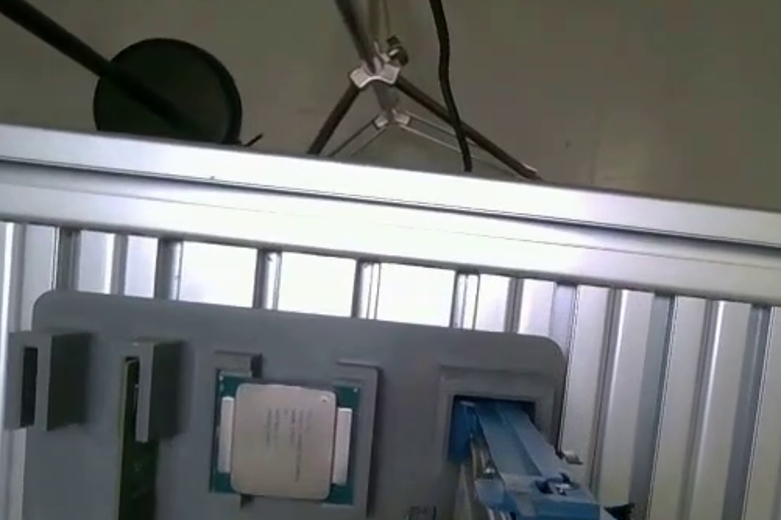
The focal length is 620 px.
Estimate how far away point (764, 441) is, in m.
0.255
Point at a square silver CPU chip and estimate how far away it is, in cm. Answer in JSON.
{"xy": [284, 424], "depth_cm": 22.6}
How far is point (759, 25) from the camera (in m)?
1.057
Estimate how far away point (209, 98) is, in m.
0.957
